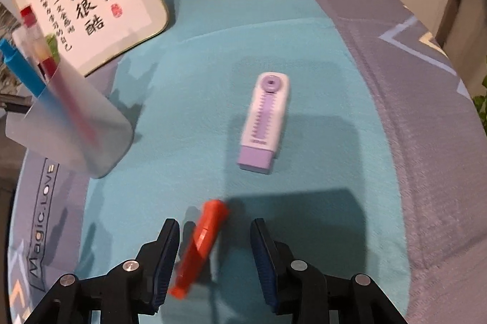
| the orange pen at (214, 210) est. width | 1.3 centimetres |
